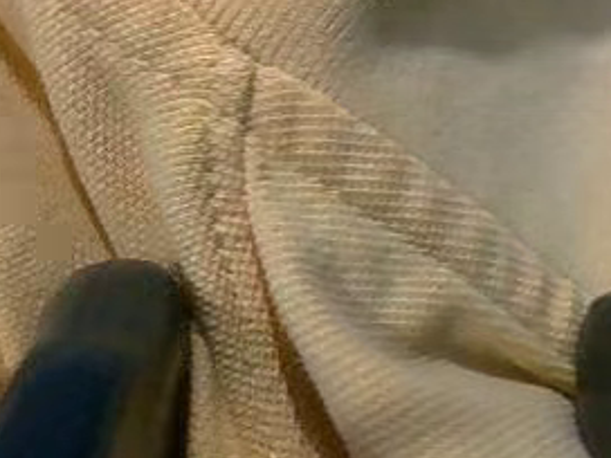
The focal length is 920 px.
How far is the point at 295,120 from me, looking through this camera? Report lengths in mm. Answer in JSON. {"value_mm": 92}
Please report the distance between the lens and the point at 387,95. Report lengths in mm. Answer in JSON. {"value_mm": 101}
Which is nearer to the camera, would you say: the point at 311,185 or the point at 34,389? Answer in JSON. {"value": "point at 34,389"}
